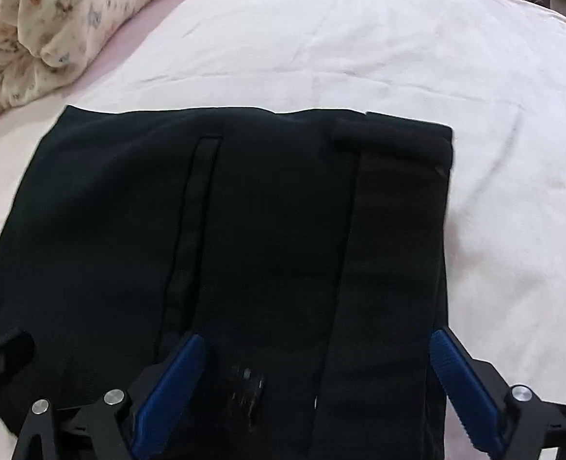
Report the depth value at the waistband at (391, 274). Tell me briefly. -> Depth: 0.111 metres.
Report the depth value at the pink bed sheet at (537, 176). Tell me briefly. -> Depth: 0.174 metres.
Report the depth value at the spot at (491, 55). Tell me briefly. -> Depth: 0.265 metres.
